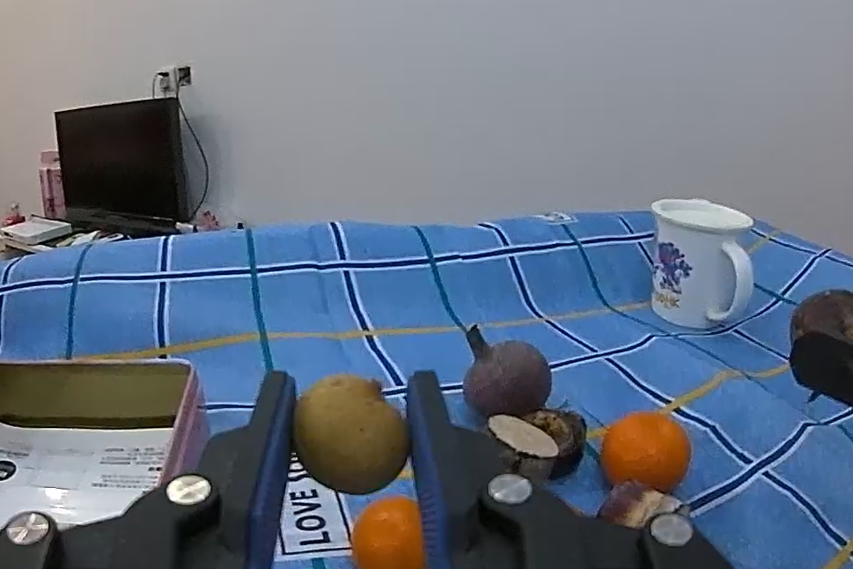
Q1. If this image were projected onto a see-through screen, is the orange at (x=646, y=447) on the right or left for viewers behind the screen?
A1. left

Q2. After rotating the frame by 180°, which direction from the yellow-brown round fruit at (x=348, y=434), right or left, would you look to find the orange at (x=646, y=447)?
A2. left

